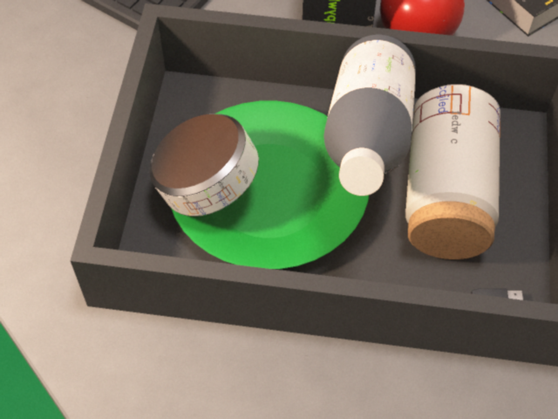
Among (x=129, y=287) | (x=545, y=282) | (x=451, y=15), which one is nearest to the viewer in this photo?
(x=129, y=287)

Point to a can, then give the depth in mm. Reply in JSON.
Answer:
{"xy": [204, 164], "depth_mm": 733}

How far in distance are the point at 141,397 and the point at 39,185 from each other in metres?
0.218

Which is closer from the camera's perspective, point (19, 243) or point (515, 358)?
point (515, 358)

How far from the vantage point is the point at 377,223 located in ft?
2.588

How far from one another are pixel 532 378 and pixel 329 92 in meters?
0.315

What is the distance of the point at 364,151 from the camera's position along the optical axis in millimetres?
639

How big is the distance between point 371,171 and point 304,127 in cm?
19.9

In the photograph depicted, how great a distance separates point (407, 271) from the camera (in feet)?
2.507

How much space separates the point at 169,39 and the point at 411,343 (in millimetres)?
343

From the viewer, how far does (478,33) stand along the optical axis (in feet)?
2.974

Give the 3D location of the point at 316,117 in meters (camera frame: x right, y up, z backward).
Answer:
(0.033, 0.081, -0.826)

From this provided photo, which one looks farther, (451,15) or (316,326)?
(451,15)

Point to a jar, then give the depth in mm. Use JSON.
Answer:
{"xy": [453, 172], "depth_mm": 729}

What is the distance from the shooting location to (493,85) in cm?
83.1

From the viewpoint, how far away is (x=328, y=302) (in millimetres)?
686

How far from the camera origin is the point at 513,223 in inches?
31.06

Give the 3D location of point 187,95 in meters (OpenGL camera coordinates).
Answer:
(-0.084, 0.104, -0.860)

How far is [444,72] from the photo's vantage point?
0.825m
